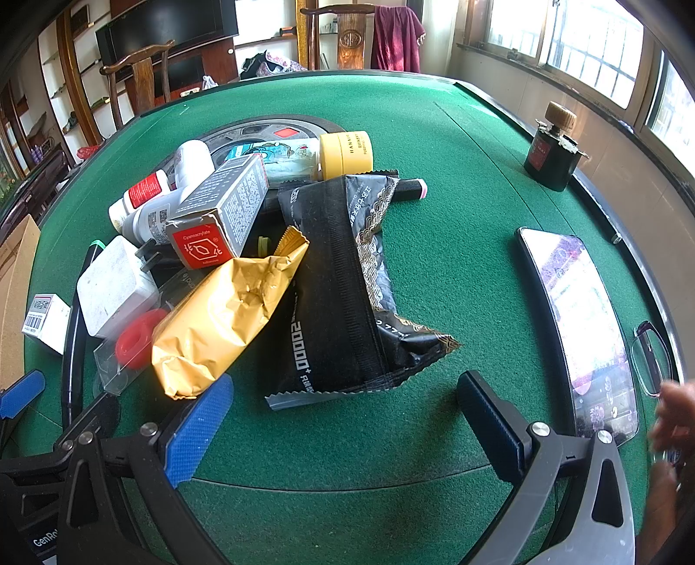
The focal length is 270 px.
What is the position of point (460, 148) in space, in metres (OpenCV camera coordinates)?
(0.123, -0.157, 0.236)

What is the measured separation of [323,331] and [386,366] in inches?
1.02

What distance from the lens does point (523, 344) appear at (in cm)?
12.1

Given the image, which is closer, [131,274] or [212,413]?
[212,413]

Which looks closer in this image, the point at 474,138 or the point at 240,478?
the point at 240,478

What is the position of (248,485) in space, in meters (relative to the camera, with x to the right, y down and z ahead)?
(-0.041, 0.080, 0.088)

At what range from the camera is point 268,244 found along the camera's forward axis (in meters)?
0.144

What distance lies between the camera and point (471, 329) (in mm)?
127

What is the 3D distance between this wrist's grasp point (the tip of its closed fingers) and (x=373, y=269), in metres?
0.052

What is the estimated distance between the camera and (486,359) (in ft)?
0.386

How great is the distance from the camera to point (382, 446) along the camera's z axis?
9.9 cm

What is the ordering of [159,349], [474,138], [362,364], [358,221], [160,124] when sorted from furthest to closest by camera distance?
[160,124] > [474,138] > [358,221] > [362,364] > [159,349]

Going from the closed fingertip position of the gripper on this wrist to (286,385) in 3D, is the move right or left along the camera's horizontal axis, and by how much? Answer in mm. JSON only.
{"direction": "left", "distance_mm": 23}

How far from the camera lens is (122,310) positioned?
0.355 ft

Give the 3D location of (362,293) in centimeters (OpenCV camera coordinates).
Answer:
(0.6, -0.1, 9.3)

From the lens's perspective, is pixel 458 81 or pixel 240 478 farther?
pixel 458 81

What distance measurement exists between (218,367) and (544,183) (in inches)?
12.59

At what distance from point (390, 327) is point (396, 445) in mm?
52

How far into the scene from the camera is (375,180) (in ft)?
0.446

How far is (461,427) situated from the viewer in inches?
3.98

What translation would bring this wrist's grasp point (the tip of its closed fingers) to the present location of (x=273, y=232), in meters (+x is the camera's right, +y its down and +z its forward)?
(-0.046, -0.076, 0.034)

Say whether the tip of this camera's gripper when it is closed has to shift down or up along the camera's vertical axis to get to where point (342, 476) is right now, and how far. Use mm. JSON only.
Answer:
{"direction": "down", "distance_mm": 37}

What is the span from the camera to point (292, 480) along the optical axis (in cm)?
9.0

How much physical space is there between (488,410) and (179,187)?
0.735ft

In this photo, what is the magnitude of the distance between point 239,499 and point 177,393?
0.188 feet

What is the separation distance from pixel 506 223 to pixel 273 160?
0.598 ft

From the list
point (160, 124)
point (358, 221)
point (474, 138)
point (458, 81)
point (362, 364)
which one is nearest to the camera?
point (362, 364)
